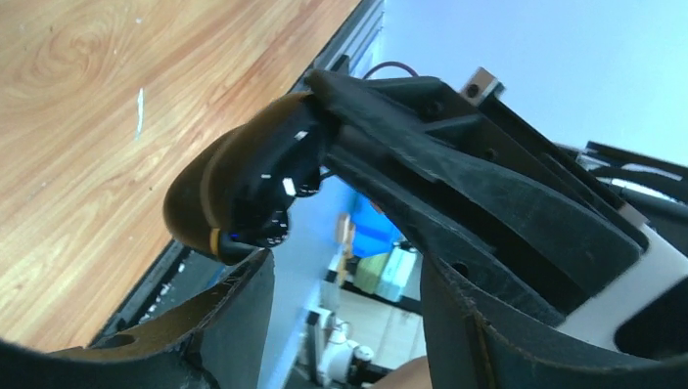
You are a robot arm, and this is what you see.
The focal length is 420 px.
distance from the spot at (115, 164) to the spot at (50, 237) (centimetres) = 5.6
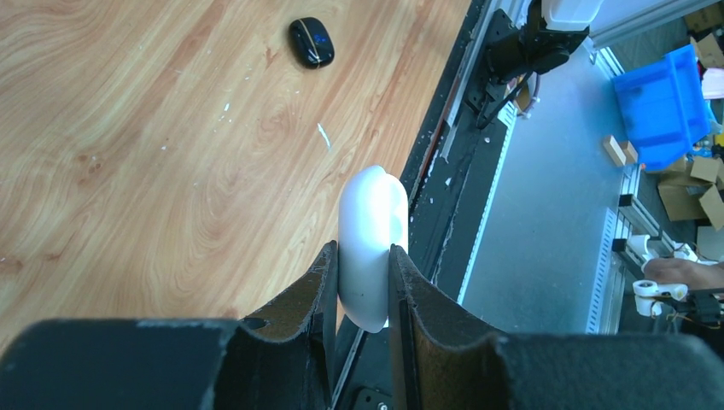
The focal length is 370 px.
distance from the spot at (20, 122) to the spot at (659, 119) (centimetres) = 104.2
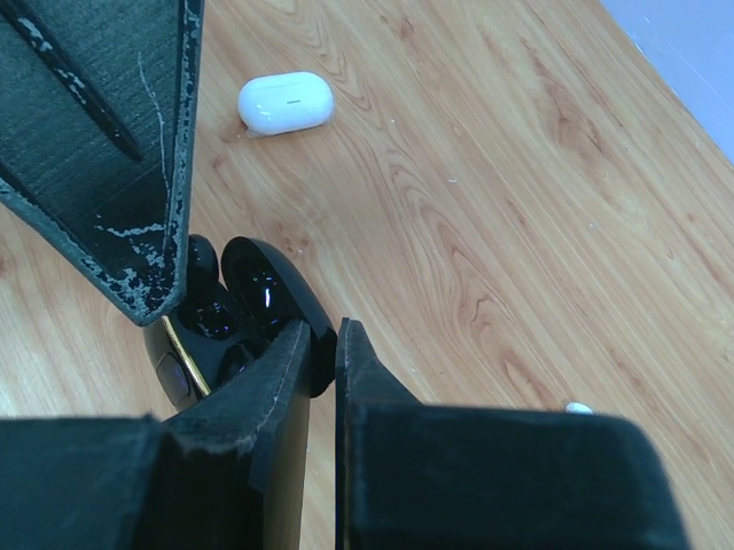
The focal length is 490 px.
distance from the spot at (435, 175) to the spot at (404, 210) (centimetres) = 4.3
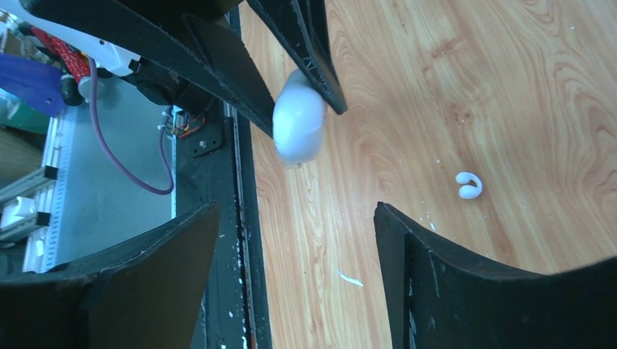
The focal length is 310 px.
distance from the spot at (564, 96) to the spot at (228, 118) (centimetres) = 43.1
